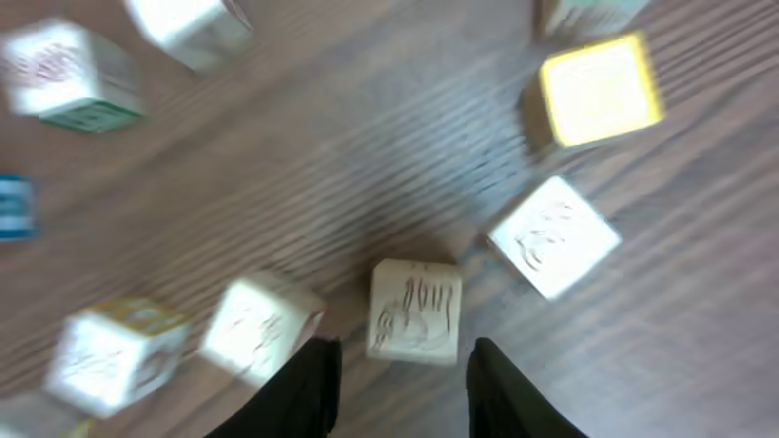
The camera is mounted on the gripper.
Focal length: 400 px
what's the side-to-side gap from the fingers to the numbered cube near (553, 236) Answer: right: 2.1 in
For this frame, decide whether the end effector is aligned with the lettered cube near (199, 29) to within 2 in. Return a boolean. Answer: false
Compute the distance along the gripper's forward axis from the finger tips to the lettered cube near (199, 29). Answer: 3.8 in
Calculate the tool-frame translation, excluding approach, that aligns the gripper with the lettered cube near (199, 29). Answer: left: 2.9 in and up: 2.8 in
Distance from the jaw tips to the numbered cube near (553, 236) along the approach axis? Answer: 1.7 in
